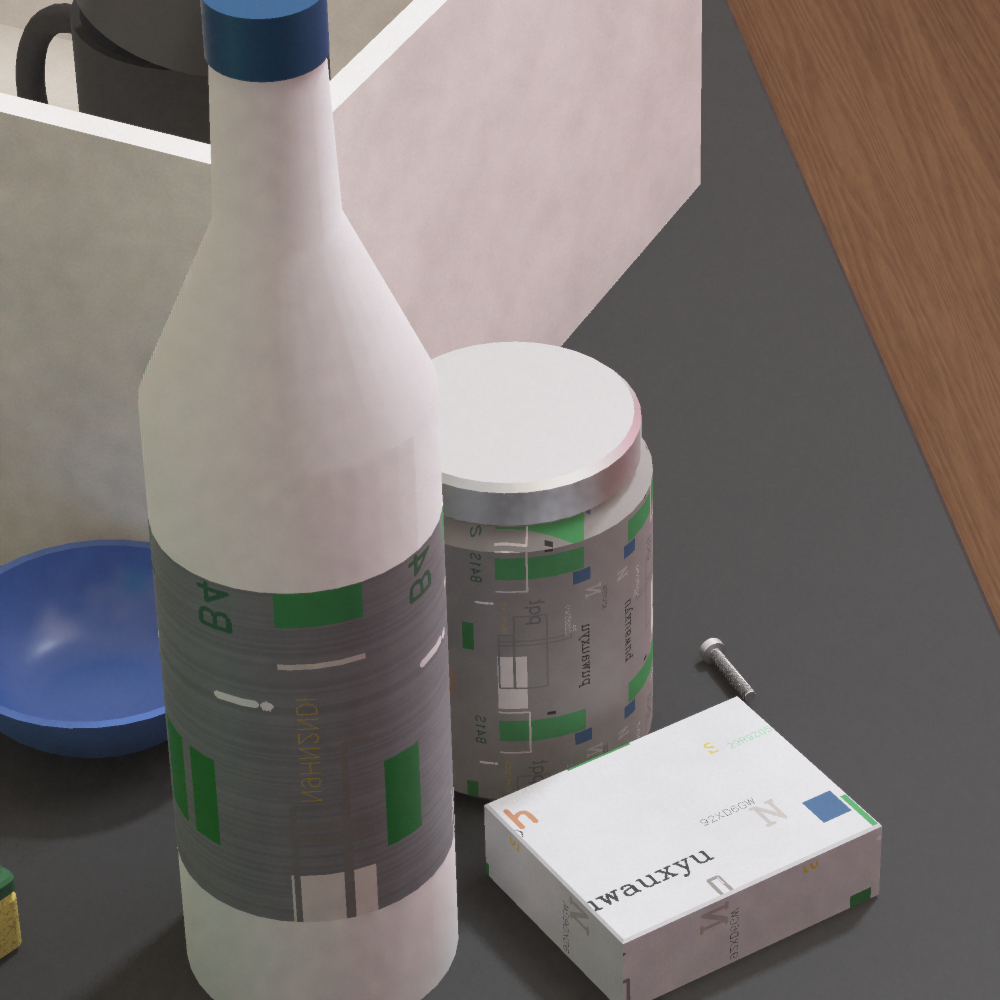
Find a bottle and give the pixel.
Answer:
[298,561]

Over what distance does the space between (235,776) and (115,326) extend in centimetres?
19.3

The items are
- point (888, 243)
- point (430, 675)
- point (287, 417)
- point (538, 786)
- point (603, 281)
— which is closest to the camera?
point (287, 417)

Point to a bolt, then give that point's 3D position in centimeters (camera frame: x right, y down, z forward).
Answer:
(718, 657), at (6.6, 4.8, 123.1)

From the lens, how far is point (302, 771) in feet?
3.46

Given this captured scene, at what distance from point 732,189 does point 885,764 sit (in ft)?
1.06

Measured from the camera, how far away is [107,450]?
1.23 m

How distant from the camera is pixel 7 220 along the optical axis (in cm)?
120.0

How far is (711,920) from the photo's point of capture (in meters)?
1.11

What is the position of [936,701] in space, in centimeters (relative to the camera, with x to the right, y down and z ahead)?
(13.1, 6.0, 122.0)

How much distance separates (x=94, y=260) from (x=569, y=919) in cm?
24.2

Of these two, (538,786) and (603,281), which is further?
(603,281)

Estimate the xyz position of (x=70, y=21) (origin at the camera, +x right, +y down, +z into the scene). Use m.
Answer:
(-0.140, -0.156, 1.334)

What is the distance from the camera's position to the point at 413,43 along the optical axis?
121.2cm

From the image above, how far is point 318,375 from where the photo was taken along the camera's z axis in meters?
1.00

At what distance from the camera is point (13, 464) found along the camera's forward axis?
1.26 metres

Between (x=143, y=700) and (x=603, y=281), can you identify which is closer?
(x=143, y=700)

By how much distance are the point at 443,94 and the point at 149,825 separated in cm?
24.1

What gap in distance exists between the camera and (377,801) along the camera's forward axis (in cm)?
106.9
